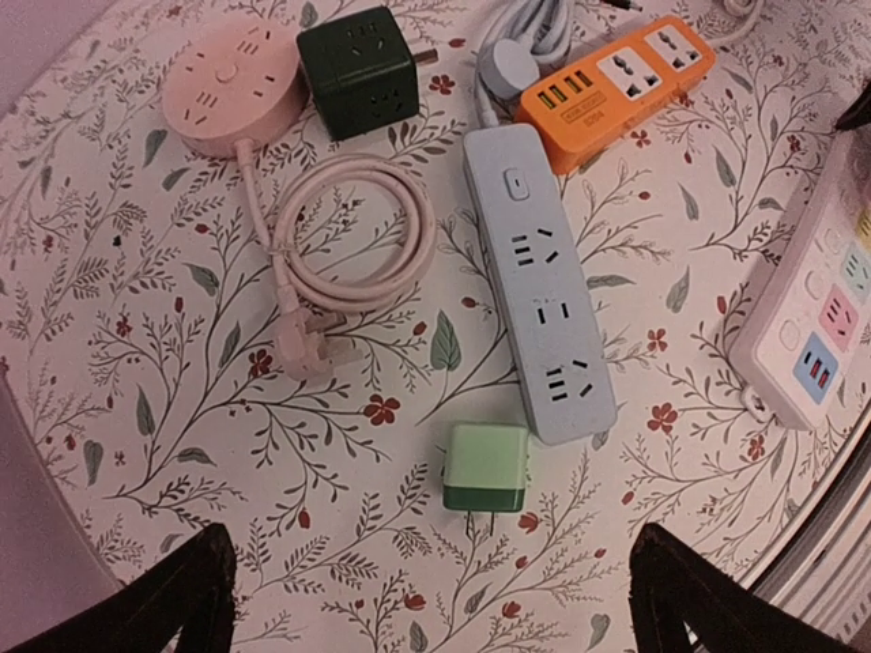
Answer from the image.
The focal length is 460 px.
Operator: Set the gripper width for the grey power strip: how wide is it? Round it.
Robot: roughly 5 cm
Operator: Give me the direct distance from the grey power strip located at (546, 302) to the dark green cube adapter located at (358, 61). Round it.
Robot: roughly 16 cm
Operator: What's the range from the camera to the dark green cube adapter located at (358, 61)? Round it.
Robot: roughly 22 cm
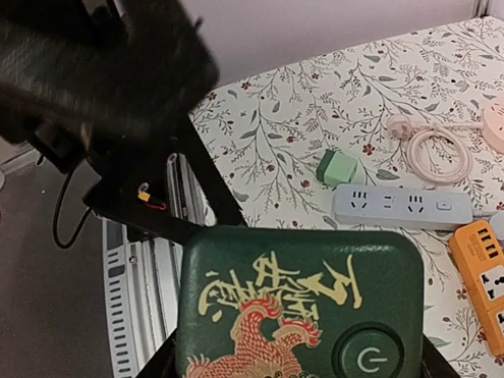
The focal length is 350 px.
Operator: Set the gripper width for the white power strip located at (357, 205): how wide is it? Round it.
Robot: roughly 5 cm
Operator: Give me the direct distance from the orange power strip located at (496, 297) to the white power strip located at (357, 205). Round it.
Robot: roughly 20 cm
Operator: What's the range from the camera to the orange power strip located at (496, 297)? Round it.
Robot: roughly 32 cm
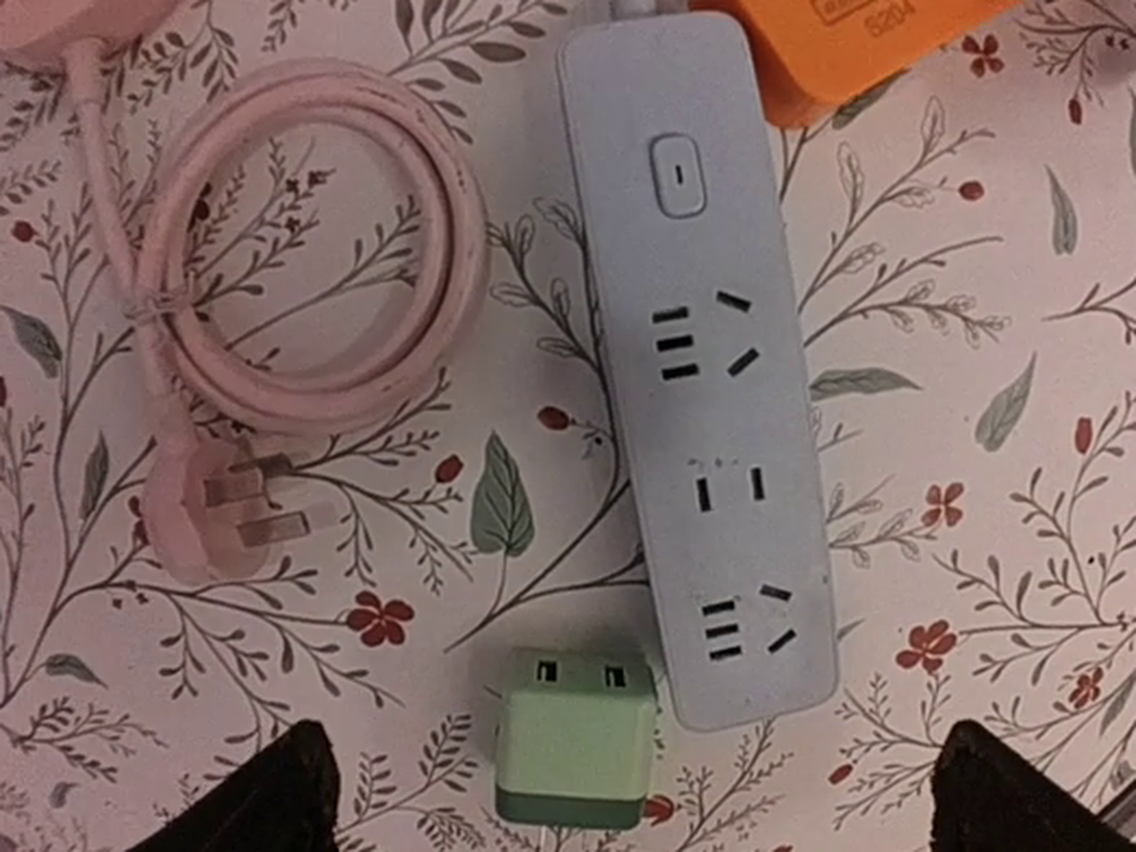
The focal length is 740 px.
Operator: Give me the direct distance from the dark green cube plug located at (576, 740) to the white power strip located at (667, 131). Round it.
Robot: roughly 15 cm
Operator: What's the range from the camera to the white power strip located at (667, 131)? Round it.
Robot: roughly 15 cm
